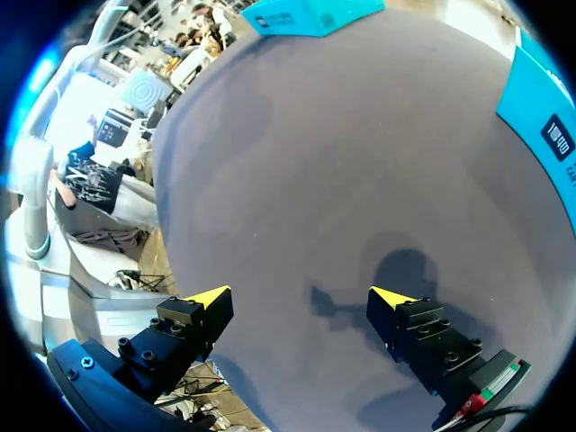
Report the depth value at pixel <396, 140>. About 19.9 centimeters.
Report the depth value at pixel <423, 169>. About 18.0 centimeters.
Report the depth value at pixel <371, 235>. About 19.6 centimeters.
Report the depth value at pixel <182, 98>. About 58.8 centimeters.
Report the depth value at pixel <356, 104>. About 22.9 centimeters.
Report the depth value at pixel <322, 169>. About 23.4 centimeters.
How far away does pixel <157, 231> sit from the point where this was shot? About 194.6 centimeters.
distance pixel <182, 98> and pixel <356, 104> About 80.0 centimeters.
